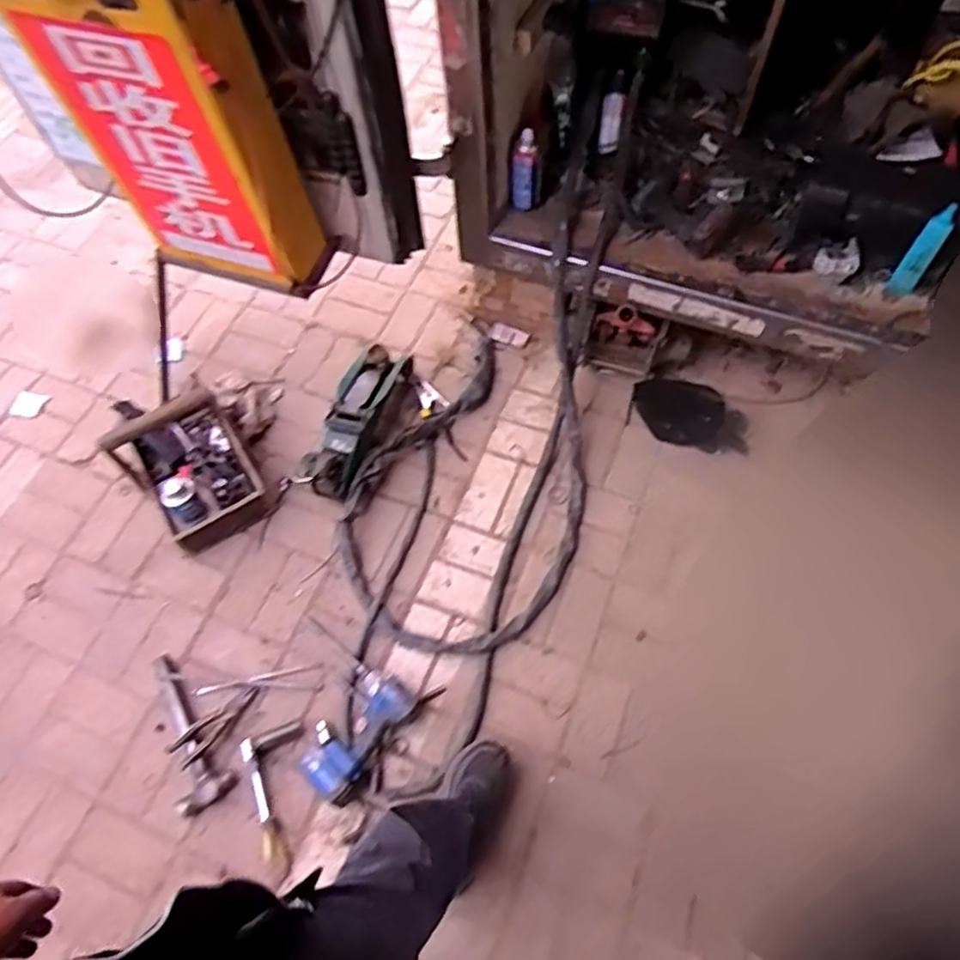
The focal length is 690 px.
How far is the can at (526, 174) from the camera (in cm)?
151.7
